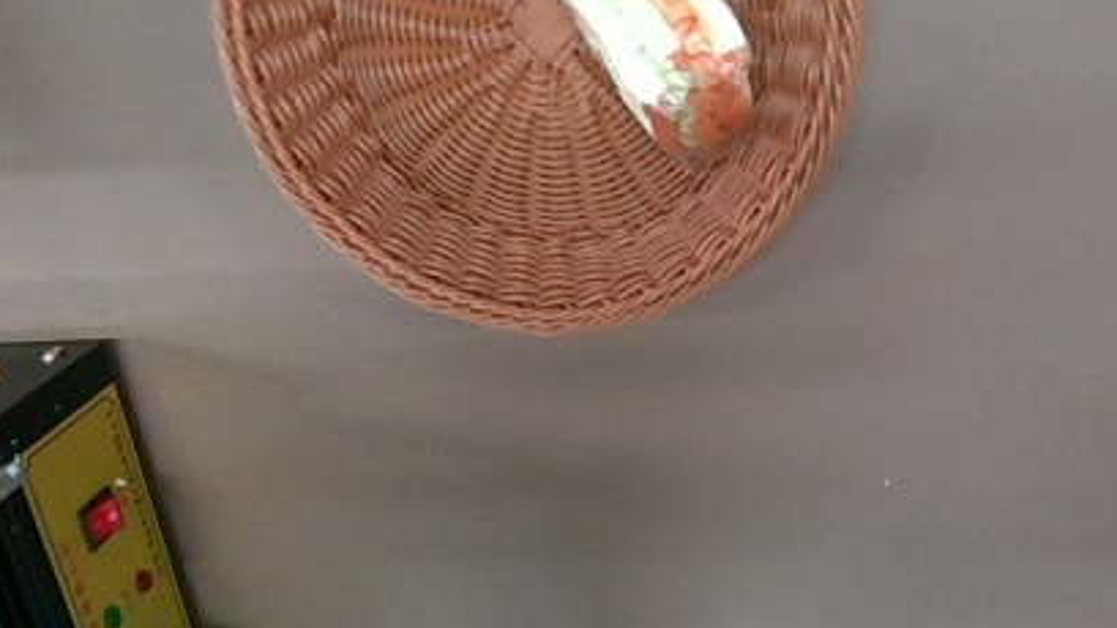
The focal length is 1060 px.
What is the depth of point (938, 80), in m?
0.533
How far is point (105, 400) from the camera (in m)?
0.604
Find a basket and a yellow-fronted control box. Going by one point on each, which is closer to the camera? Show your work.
Basket: pixel (416, 91), depth ≈ 52.9 cm
Yellow-fronted control box: pixel (118, 596), depth ≈ 60.9 cm
Comparison: 52.9 < 60.9
Closer to the camera: basket
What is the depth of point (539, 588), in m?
0.676
